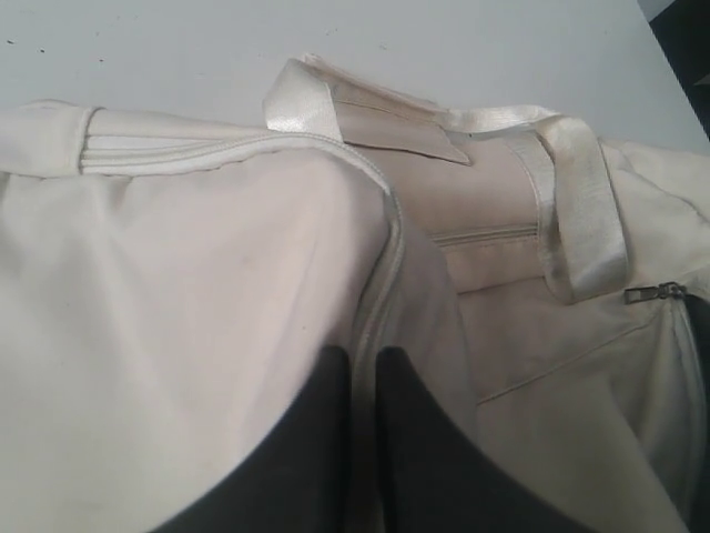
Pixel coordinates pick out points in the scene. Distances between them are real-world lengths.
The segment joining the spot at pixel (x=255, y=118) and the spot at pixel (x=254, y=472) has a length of 300 millimetres.
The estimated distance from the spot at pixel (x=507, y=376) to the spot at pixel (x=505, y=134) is 176 millimetres.
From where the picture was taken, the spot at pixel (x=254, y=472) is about 72 millimetres away.
